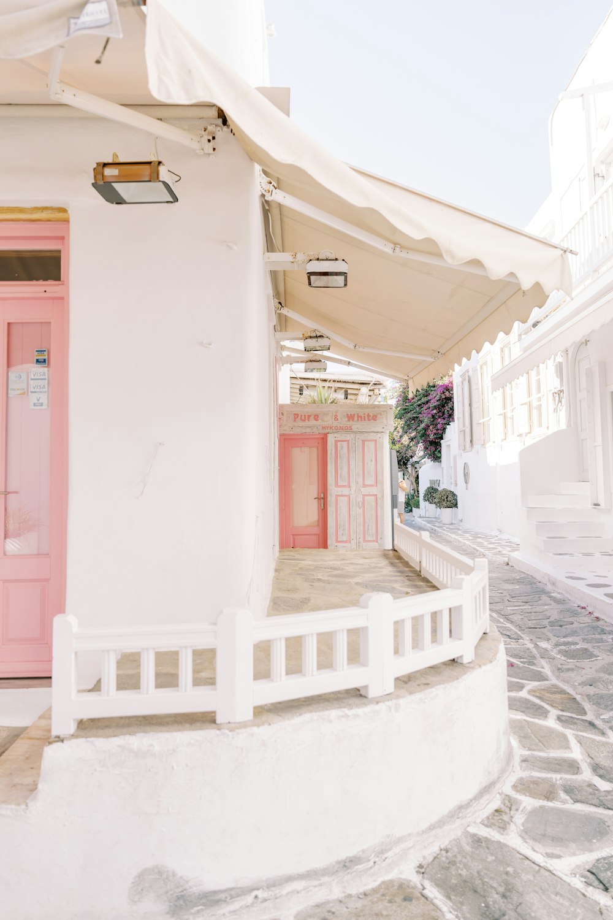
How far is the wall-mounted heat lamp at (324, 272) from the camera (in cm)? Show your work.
Opposite edges: (305, 269), (348, 269)
Real size ≈ 33.8 cm
Size in the image = 348 - 305 = 43 px
Focal length ≈ 570 px
Distance = focal length * real size / size in the image = 570 * 33.8 / 43 = 448.0 cm
